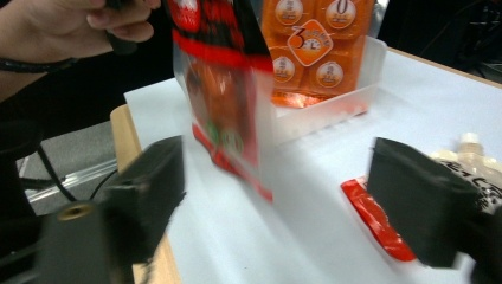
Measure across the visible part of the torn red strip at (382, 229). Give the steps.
Real span ~ 8.8 cm
Endpoints: (350, 180), (403, 262)
Span in the image = sqrt((403 - 350)**2 + (262 - 180)**2) = 98 px
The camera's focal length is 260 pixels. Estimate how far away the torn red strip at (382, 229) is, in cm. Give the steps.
Depth = focal length * real span / span in the image = 260 * 8.8 / 98 = 23.3 cm
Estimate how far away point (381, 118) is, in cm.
35.9
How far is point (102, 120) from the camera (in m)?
1.35
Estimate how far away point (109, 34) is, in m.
0.23
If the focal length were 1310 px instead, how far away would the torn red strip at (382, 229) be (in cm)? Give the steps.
Depth = focal length * real span / span in the image = 1310 * 8.8 / 98 = 117.6 cm
